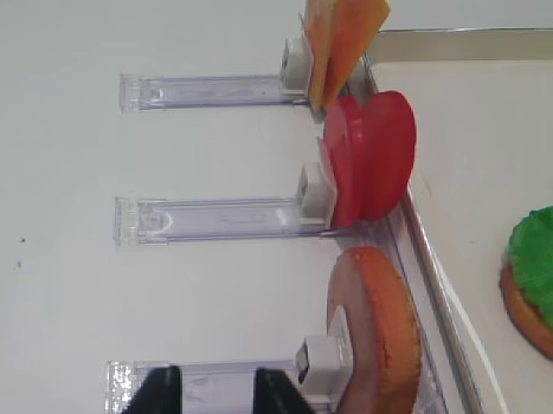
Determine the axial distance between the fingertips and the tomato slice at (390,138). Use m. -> 0.244 m
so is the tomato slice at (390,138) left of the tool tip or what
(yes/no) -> no
